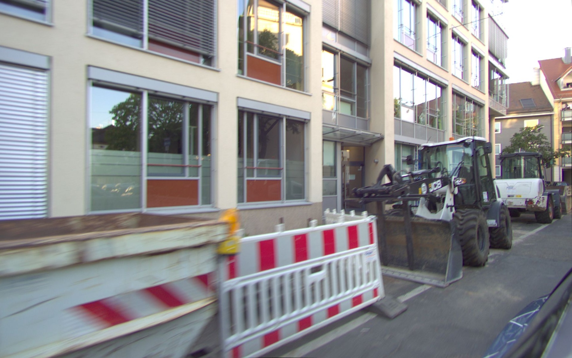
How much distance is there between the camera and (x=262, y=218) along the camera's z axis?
7.78 meters

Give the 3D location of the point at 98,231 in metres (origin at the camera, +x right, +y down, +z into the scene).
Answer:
(-3.34, 0.97, 5.38)

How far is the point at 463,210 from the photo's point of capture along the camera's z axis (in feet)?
18.0

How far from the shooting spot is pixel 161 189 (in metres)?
6.32

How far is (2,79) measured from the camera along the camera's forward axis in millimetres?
4645

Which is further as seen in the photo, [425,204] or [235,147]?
[235,147]

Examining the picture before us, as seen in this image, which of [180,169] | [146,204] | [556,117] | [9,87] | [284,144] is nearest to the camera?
[9,87]

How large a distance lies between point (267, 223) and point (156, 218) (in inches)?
113

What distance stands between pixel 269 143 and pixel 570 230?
990cm

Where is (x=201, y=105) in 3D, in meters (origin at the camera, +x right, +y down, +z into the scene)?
(-1.91, -1.60, 7.04)

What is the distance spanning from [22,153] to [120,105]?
3708 millimetres

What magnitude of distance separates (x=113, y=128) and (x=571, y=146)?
143ft

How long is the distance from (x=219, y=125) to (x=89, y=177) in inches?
112

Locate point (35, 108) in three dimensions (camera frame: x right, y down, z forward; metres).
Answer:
(-4.09, -1.07, 4.90)

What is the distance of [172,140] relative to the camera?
12.1m

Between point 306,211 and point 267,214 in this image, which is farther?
point 306,211

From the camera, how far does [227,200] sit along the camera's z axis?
714 centimetres

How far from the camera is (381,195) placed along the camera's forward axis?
5160 mm

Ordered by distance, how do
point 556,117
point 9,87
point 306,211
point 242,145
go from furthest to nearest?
point 556,117, point 306,211, point 242,145, point 9,87

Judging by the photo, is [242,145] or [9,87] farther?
[242,145]

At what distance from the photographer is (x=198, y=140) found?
8.30 meters

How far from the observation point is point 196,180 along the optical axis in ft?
22.5

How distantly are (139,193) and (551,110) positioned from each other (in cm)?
4980
